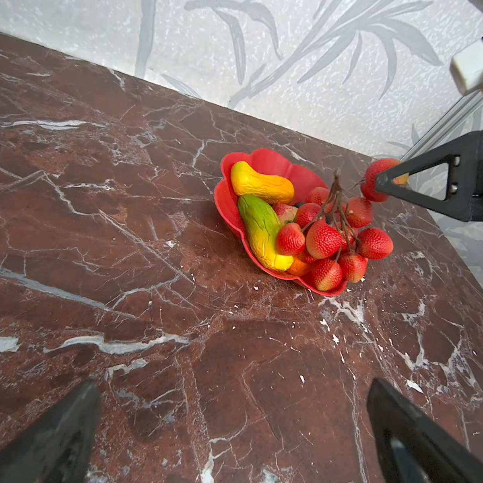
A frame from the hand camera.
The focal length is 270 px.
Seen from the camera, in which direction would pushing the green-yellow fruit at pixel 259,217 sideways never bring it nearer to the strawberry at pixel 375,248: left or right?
left

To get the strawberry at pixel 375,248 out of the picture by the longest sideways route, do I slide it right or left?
left

